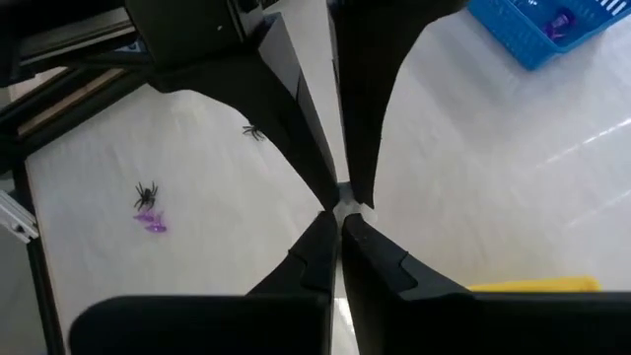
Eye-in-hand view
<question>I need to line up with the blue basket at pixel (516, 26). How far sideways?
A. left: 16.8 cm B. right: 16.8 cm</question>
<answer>B.</answer>
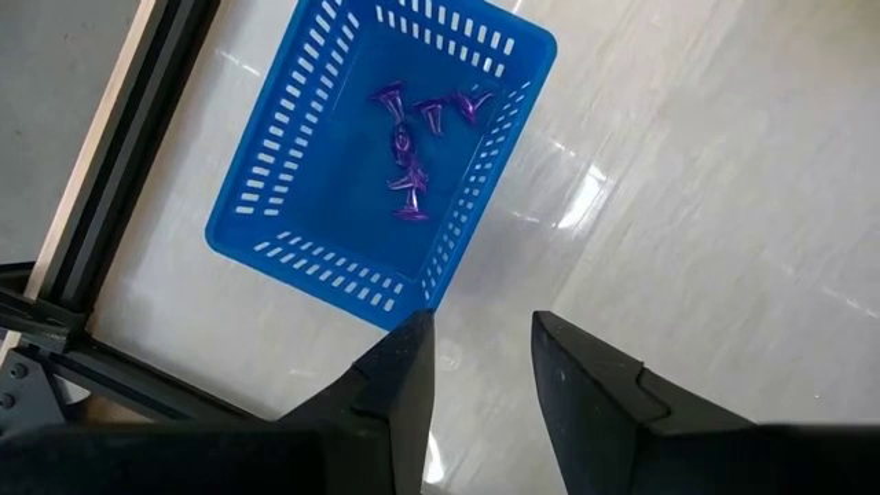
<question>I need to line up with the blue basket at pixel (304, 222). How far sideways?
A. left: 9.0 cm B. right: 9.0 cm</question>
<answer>A.</answer>
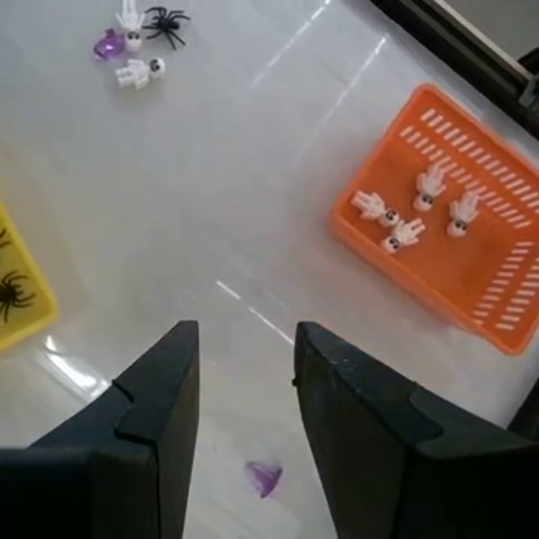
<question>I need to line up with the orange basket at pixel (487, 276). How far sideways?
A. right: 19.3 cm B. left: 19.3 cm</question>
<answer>A.</answer>
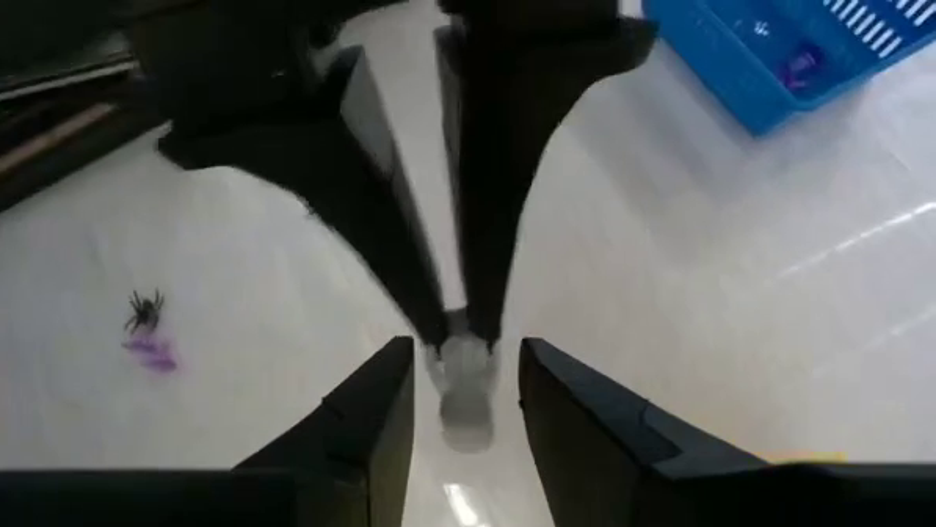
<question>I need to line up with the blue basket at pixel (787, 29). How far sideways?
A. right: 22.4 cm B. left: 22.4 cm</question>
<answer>A.</answer>
